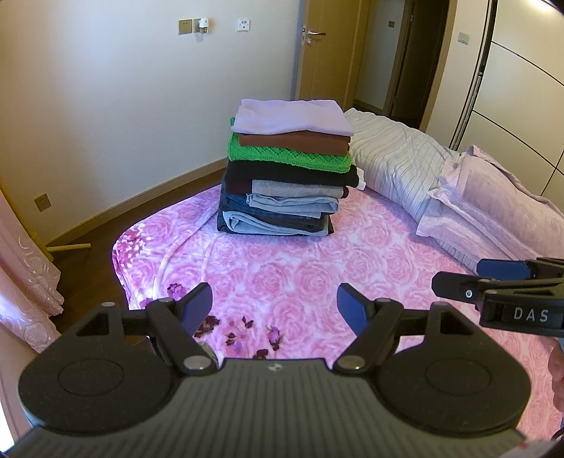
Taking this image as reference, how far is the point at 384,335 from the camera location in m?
0.070

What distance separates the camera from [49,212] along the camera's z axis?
3.603ft

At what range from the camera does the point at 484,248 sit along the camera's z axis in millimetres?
613

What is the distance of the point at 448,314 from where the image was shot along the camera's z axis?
0.250 feet

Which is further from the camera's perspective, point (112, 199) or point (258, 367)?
point (112, 199)

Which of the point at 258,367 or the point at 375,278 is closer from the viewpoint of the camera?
the point at 258,367

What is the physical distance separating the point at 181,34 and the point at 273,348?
4.862 feet

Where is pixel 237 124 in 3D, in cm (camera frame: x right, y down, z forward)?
(-8.0, -21.2, 55.2)

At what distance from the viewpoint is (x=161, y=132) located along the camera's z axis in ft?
4.631

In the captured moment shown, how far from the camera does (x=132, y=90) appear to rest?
1118 millimetres

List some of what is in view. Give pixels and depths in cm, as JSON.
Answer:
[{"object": "pink rose blanket", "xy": [282, 268], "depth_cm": 67.3}, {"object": "lilac pillow", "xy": [494, 197], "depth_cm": 58.8}, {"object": "striped grey duvet", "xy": [398, 159], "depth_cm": 89.4}]

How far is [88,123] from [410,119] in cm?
394.3

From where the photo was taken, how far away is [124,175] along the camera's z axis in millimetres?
1393

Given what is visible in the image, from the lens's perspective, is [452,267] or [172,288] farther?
[452,267]

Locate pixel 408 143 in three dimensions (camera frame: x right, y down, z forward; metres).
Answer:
(0.623, -0.356, 1.072)

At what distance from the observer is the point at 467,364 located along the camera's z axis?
0.048 meters

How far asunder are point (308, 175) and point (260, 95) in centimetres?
139.9

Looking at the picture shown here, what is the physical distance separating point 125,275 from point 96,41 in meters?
1.096
